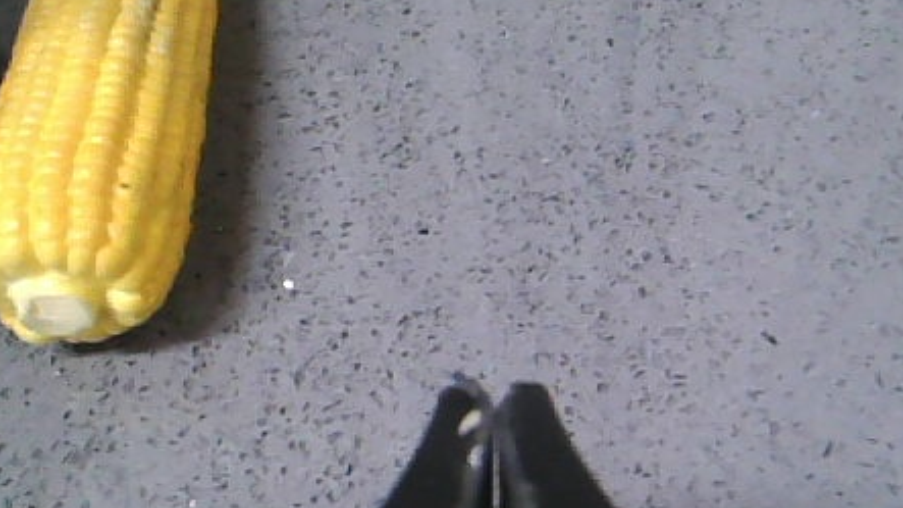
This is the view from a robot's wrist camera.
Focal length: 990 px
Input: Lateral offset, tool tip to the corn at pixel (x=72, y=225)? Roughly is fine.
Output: 87 millimeters left
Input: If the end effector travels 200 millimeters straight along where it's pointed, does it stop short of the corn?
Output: No
